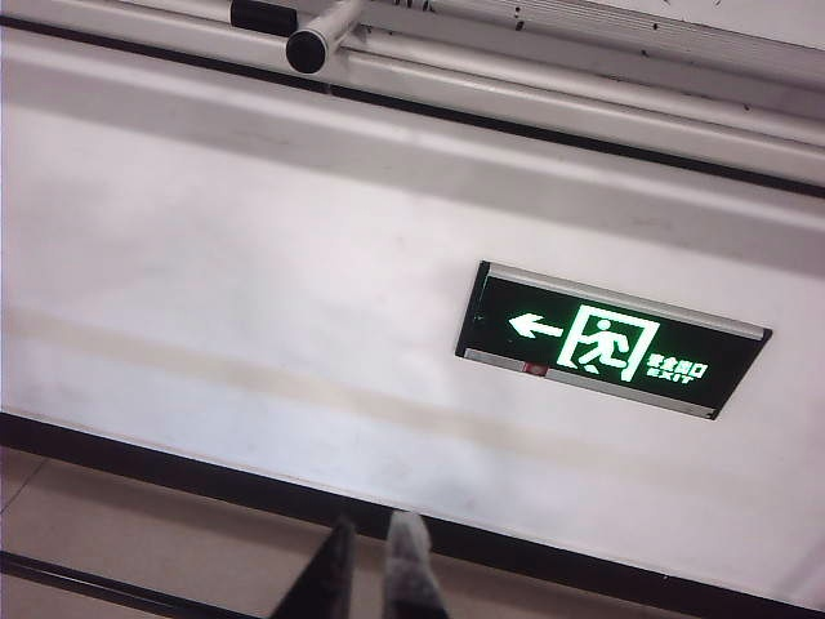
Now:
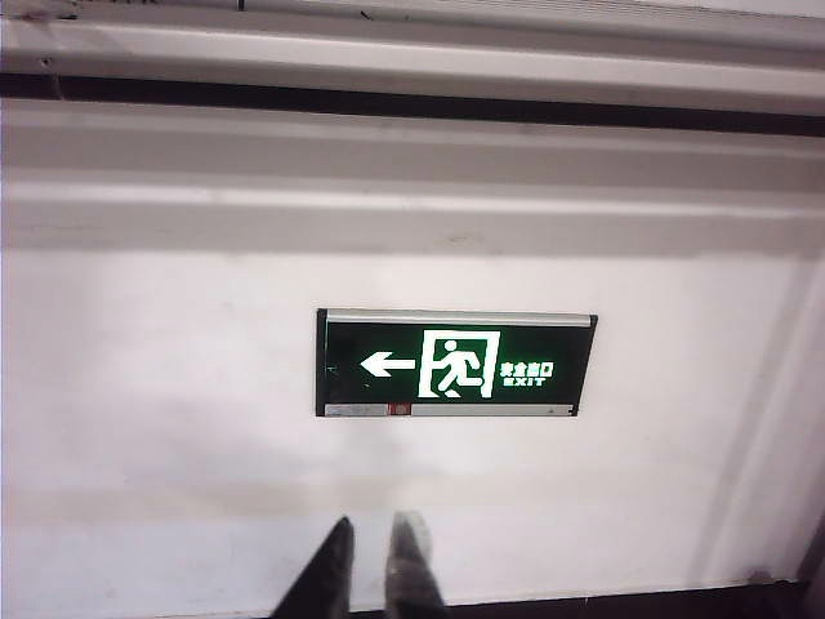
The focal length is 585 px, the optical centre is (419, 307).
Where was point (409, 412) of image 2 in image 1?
[543, 374]
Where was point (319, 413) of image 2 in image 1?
[458, 353]
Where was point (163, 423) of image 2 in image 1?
[321, 326]
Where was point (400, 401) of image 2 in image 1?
[537, 363]
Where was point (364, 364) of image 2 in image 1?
[512, 321]
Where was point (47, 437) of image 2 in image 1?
[226, 314]
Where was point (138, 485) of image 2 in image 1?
[291, 371]
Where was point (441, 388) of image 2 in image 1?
[581, 361]
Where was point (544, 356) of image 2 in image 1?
[699, 357]
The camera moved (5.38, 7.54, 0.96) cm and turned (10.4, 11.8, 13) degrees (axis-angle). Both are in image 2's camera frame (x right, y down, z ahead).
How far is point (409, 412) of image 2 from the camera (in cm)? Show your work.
In image 1: (543, 374)
Lens distortion: small
Without the rotation = (543, 374) rotated by (-10.4, -11.8, -13) degrees = (448, 465)
Shift in y = 465 − 412 = 53 px
Pixels from centre = 465 − 307 = 158 px
Depth = (focal length × move down − pixels from centre × move ahead) ÷ shift = (585 × 7.54 − 158 × 0.96) ÷ 53 = (4410.9 − 151.68) ÷ 53 = 4259.22 ÷ 53 = 80.4 cm
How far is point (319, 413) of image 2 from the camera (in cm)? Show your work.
In image 1: (458, 353)
Lens distortion: small
Without the rotation = (458, 353) rotated by (-10.4, -11.8, -13) degrees = (359, 466)
Shift in y = 466 − 413 = 53 px
Pixels from centre = 466 − 307 = 159 px
Depth = (focal length × move down − pixels from centre × move ahead) ÷ shift = (585 × 7.54 − 159 × 0.96) ÷ 53 = (4410.9 − 152.64) ÷ 53 = 4258.26 ÷ 53 = 80.3 cm
